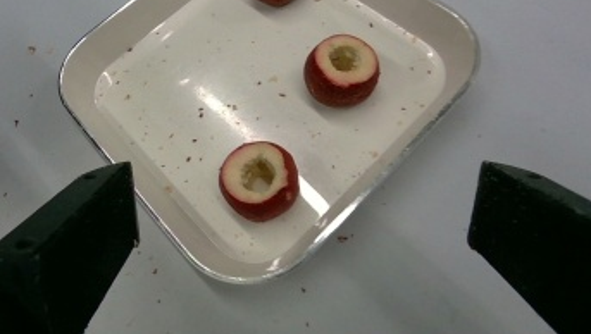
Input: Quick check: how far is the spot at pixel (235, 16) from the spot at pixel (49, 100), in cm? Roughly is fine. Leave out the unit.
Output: 11
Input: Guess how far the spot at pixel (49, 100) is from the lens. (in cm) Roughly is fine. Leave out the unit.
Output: 19
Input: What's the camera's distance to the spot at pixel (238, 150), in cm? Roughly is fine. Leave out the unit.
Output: 14
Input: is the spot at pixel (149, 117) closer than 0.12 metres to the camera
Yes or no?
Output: No
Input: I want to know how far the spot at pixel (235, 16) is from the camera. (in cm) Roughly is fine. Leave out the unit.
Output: 19
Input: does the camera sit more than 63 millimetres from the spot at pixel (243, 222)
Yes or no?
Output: Yes
